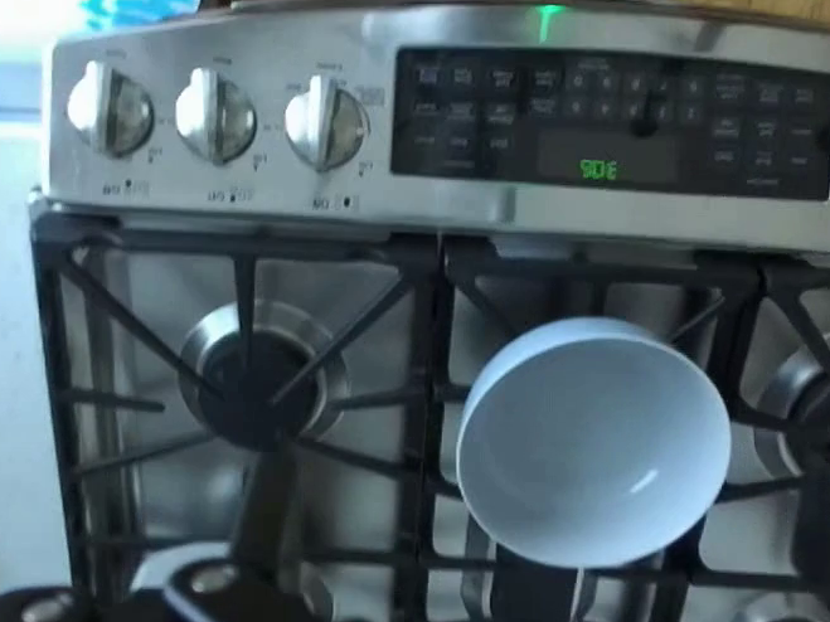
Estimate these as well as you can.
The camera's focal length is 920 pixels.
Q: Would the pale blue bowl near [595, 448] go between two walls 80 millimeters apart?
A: No
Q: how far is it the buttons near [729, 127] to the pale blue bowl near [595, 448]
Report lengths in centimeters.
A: 21.9 centimeters
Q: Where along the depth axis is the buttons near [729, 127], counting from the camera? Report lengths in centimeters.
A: 57.8 centimeters
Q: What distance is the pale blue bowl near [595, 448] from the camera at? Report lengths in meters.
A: 0.608 meters
